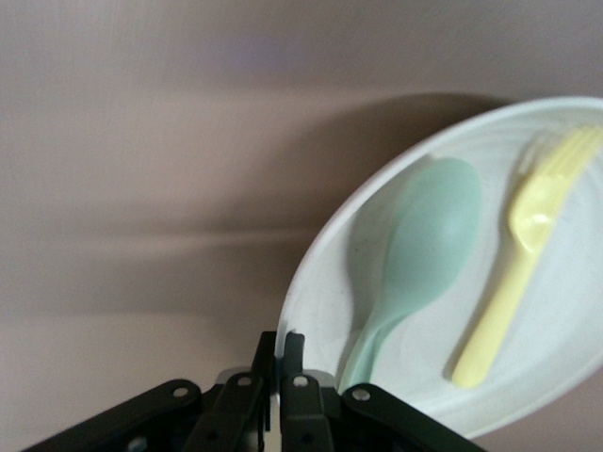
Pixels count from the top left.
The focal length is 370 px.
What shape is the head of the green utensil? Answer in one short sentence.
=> It is a rounded oval.
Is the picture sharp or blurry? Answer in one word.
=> Blurry
How far does the spoon at pixel (415, 246) sit from the plate at pixel (325, 283) in mm? Don't use digits.
=> Forty-one millimetres.
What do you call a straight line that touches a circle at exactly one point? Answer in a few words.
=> A tangent line
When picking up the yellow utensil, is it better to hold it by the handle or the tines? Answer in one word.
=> Handle
